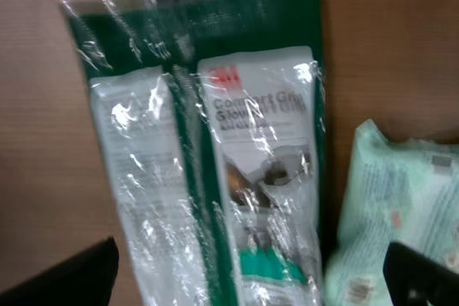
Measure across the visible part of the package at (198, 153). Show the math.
True size ≈ 14.1 cm
Edge pixels: (102, 153), (324, 153)
Apparent size = 324 - 102 = 222 px
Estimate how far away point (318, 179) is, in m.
0.160
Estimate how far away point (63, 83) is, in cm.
17.2
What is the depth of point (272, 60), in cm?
14.8
